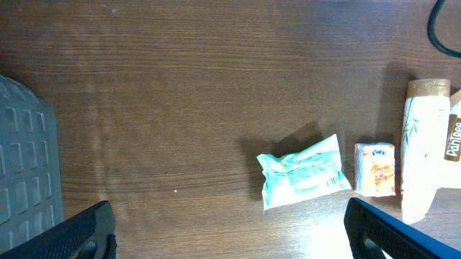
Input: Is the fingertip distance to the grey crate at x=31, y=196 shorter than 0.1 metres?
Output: No
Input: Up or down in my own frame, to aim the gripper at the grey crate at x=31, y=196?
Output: Down
